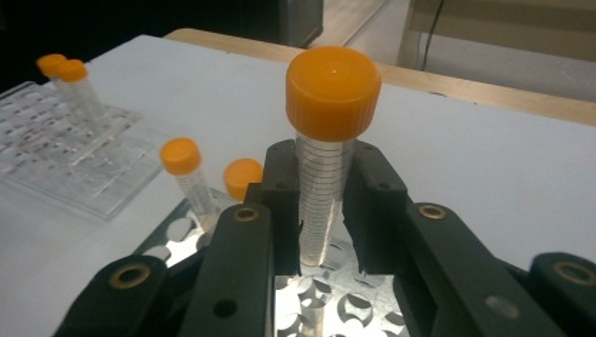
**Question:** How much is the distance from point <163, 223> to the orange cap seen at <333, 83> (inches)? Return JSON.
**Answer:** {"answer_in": 10.9}

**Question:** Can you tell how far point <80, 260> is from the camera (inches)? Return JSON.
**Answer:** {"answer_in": 10.4}

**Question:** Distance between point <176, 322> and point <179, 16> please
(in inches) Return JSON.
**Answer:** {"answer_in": 50.6}

